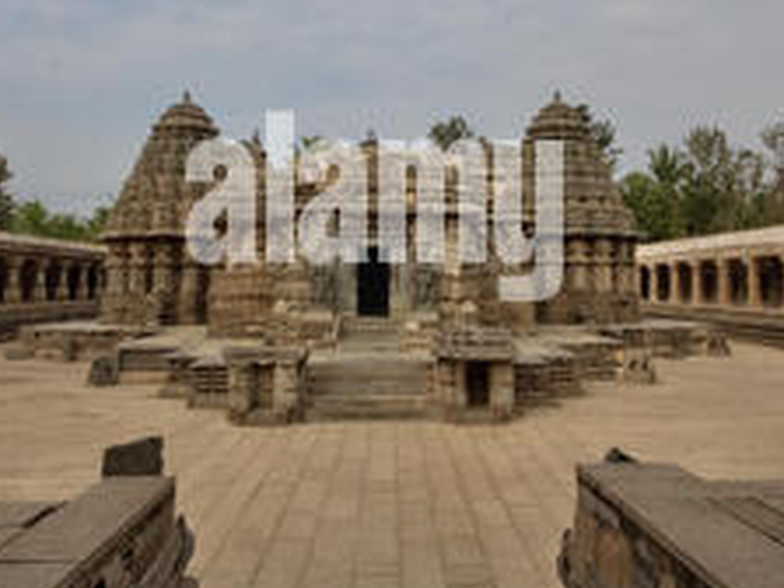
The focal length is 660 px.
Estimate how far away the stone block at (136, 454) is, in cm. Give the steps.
Edge pixels: (100, 458), (164, 455)
Real span ≈ 37.8 cm
Apparent span = √((164 - 100)² + (458 - 455)²) = 64 px
Distance = focal length × real span / apparent span = 660 × 37.8 / 64 = 389.8 cm
